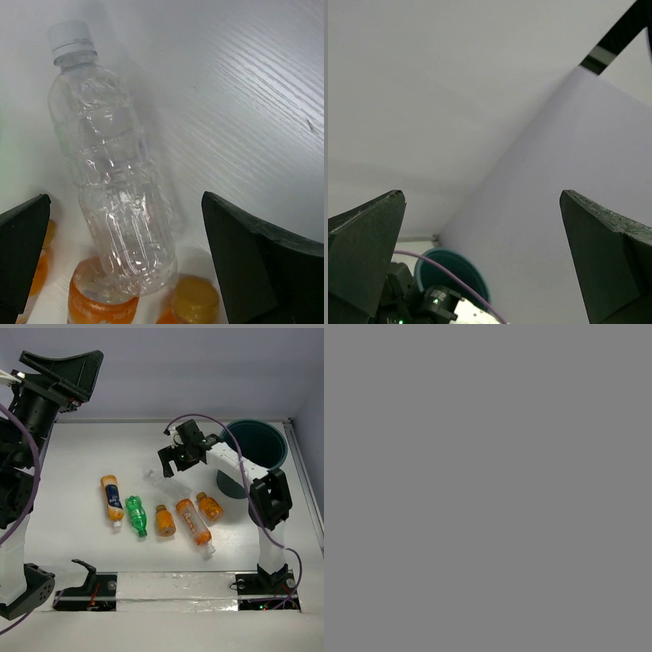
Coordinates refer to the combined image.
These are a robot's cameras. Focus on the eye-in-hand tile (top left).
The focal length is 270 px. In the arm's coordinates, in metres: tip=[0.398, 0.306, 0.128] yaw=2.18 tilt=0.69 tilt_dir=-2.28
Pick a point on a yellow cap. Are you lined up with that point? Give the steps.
Yellow cap: at (190, 300)
Spot straight below the gripper: (145, 170)
Gap right in the image ≈ 0.039 m
Gap up in the image ≈ -0.113 m
Image right, in the arm's axes = (cos(yaw), sin(yaw)) = (cos(2.18), sin(2.18)) = (-0.572, 0.820)
Image up, in the arm's axes = (-sin(yaw), cos(yaw)) = (-0.820, -0.572)
Move = gap right × image right + gap up × image up = 0.039 × (-0.572, 0.820) + (-0.113) × (-0.820, -0.572) = (0.070, 0.097) m
New position = tip + move = (0.398, 0.306) + (0.070, 0.097) = (0.468, 0.403) m
Length of the move = √(0.070² + 0.097²) = 0.120 m
Lined up (within 0.02 m)? 0.120 ≥ 0.02, so no
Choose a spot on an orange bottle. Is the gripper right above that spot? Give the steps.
Orange bottle: at (103, 303)
Spot straight below the gripper: (145, 170)
Gap right in the image ≈ -0.030 m
Gap up in the image ≈ -0.106 m
Image right, in the arm's axes = (cos(yaw), sin(yaw)) = (cos(2.18), sin(2.18)) = (-0.572, 0.820)
Image up, in the arm's axes = (-sin(yaw), cos(yaw)) = (-0.820, -0.572)
Move = gap right × image right + gap up × image up = -0.030 × (-0.572, 0.820) + (-0.106) × (-0.820, -0.572) = (0.104, 0.036) m
New position = tip + move = (0.398, 0.306) + (0.104, 0.036) = (0.502, 0.342) m
Length of the move = √(0.104² + 0.036²) = 0.110 m
Lined up (within 0.02 m)? 0.110 ≥ 0.02, so no
